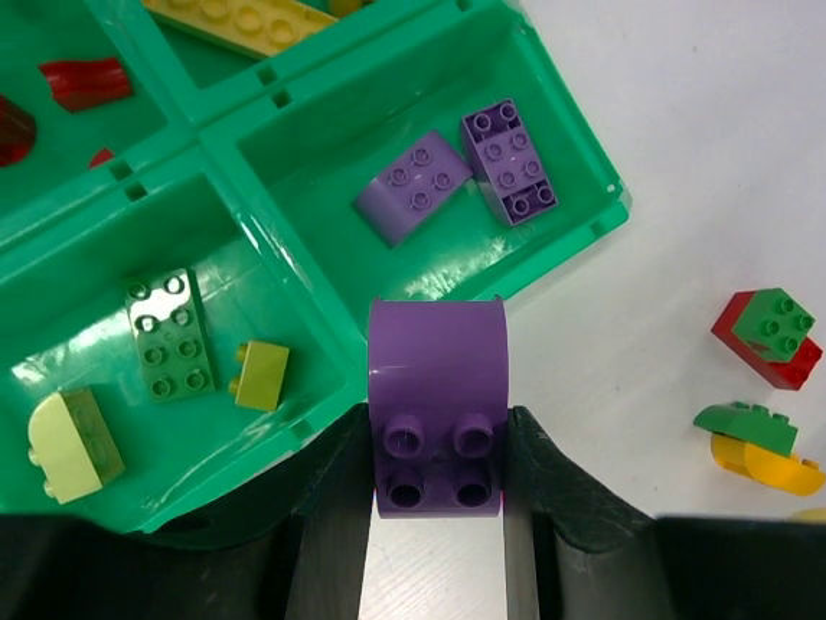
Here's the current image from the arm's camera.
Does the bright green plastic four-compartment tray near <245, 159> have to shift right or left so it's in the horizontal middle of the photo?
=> right
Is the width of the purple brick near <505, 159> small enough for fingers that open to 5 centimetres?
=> yes
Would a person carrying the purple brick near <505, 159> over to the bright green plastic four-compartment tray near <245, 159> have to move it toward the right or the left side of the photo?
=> left
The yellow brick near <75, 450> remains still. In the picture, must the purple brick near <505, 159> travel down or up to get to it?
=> down
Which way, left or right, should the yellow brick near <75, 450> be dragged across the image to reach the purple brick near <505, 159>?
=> right
